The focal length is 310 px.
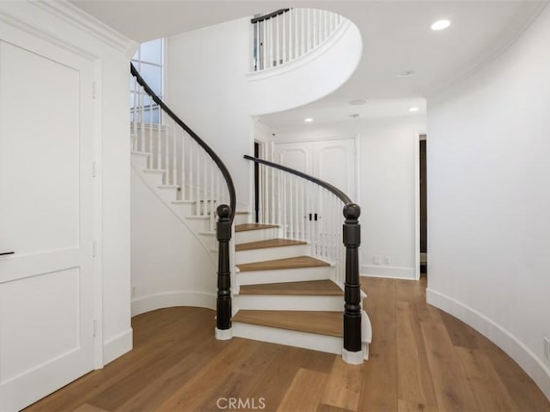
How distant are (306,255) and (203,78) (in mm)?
3033

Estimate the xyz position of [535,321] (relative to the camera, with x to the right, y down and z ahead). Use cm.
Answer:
(177, 79, 221)

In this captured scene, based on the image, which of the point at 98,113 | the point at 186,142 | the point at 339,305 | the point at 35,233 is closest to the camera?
the point at 35,233

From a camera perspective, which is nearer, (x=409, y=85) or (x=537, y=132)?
(x=537, y=132)

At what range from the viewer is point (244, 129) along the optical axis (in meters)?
4.50

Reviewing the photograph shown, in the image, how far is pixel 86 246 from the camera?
216 centimetres

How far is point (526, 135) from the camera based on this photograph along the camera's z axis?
7.51 feet

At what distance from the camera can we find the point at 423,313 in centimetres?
342

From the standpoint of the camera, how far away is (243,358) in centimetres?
242

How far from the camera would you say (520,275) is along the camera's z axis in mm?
2387

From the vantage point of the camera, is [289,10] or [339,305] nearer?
[339,305]

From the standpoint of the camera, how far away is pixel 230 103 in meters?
4.57

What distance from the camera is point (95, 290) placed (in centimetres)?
222

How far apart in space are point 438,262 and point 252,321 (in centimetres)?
224

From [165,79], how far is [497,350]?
5148mm

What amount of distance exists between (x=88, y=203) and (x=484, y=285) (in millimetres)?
3364

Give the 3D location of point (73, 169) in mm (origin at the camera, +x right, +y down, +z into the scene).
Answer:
(-1360, -244, 2073)

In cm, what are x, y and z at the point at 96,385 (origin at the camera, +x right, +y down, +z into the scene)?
(-118, 119, 203)

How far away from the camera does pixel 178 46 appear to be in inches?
185

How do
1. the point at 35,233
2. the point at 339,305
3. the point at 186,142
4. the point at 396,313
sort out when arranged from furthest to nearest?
the point at 186,142
the point at 396,313
the point at 339,305
the point at 35,233

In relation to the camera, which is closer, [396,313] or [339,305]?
[339,305]

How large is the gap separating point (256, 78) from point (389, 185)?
2573mm

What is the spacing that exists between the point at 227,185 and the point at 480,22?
2.57m
